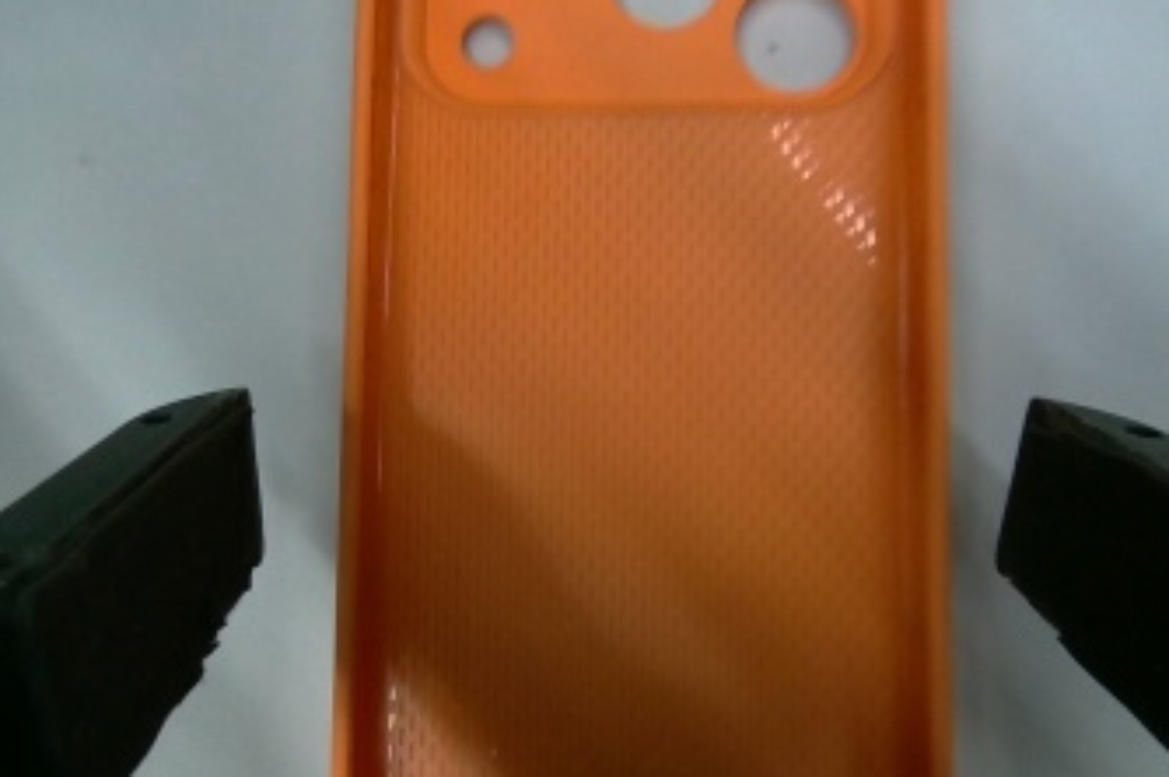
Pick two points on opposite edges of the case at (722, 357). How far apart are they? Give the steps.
Physical span ≈ 7.7 cm
Edge pixels: (348, 357), (946, 357)
Span in pixels = 946 - 348 = 598 px
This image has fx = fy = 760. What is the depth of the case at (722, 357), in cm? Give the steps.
Distance = focal length · physical span / span in pixels = 760 · 7.7 / 598 = 9.8 cm
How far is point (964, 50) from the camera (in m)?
0.10
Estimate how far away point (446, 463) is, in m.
0.10
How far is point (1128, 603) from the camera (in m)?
0.07
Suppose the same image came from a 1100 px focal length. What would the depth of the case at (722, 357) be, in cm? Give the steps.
Distance = focal length · physical span / span in pixels = 1100 · 7.7 / 598 = 14.2 cm
